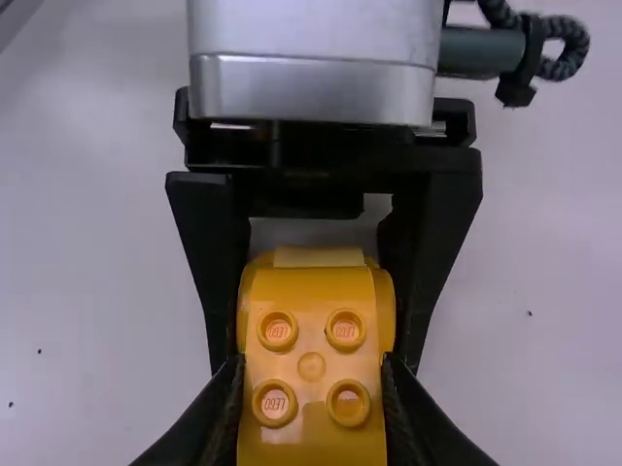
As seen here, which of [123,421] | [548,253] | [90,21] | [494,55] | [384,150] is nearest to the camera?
[494,55]

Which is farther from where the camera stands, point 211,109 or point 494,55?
point 494,55

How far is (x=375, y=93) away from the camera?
68 millimetres

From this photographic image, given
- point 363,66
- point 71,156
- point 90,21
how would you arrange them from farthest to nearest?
point 90,21 → point 71,156 → point 363,66

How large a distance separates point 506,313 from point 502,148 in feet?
0.344

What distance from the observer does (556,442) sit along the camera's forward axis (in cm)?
13.4

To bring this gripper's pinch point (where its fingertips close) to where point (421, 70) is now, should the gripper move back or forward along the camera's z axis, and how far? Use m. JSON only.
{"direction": "back", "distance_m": 0.028}

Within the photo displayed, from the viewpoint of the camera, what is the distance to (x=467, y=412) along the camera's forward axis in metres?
0.141

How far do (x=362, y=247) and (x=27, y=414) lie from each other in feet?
0.494

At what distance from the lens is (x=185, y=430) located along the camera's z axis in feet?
0.198

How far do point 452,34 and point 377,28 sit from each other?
0.035m

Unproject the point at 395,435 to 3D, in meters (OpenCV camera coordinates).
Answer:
(0.016, 0.039, 0.074)

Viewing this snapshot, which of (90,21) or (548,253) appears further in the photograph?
(90,21)

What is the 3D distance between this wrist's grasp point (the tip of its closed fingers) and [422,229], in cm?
5.5

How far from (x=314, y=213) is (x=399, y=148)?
5.6cm

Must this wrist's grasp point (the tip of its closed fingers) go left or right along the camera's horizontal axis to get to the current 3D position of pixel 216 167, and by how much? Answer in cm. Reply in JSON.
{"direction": "left", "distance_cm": 3.0}

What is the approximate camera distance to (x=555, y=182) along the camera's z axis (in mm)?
203

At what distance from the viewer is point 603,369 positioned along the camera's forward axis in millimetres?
148

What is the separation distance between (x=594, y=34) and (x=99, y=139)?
359mm

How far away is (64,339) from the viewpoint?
159mm

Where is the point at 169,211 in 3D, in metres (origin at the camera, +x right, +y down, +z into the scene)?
(-0.074, -0.014, 0.197)

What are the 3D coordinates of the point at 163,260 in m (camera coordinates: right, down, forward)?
(-0.070, 0.011, 0.180)

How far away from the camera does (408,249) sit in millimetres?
126

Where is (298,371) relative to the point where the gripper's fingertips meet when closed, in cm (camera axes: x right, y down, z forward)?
(-0.4, -0.4, -0.8)

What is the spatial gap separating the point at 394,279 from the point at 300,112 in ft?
0.281

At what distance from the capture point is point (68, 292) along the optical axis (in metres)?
0.171

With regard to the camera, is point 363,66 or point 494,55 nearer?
point 363,66
